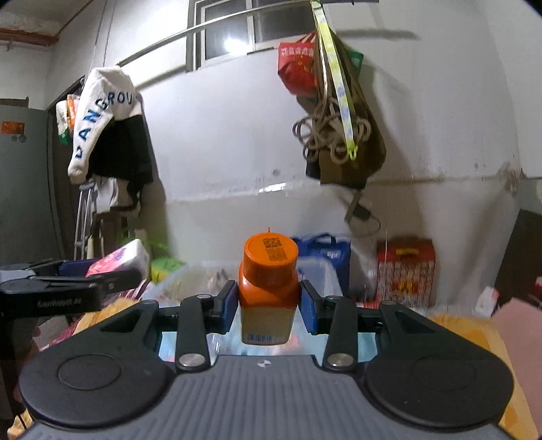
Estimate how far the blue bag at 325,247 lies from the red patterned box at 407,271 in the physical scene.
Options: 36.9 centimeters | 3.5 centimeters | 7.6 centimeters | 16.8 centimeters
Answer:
36.9 centimeters
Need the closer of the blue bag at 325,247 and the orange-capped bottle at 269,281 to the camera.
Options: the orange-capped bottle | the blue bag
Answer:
the orange-capped bottle
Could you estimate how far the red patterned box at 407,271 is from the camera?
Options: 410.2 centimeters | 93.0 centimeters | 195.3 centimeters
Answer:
93.0 centimeters
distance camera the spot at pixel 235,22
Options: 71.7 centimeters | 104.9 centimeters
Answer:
104.9 centimeters
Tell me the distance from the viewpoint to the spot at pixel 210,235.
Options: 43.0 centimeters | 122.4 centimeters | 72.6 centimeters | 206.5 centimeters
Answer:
122.4 centimeters
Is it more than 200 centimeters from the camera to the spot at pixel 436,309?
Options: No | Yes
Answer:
No
